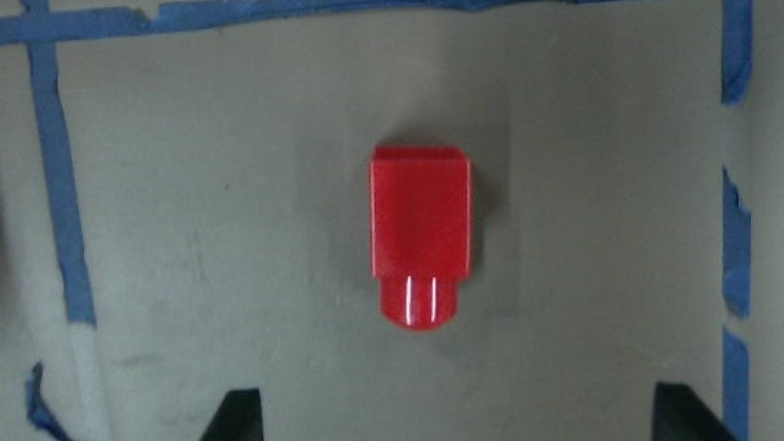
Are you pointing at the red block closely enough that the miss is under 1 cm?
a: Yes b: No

b

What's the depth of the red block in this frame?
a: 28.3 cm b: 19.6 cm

b

